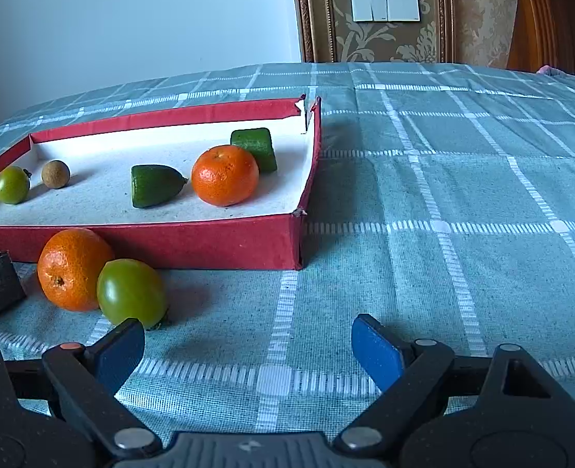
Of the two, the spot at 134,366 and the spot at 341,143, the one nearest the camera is the spot at 134,366.
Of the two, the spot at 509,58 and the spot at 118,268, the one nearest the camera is the spot at 118,268.
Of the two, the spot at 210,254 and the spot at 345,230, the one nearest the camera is the spot at 210,254.
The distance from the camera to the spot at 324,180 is 10.9 inches.
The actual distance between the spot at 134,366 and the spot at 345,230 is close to 5.8 inches.
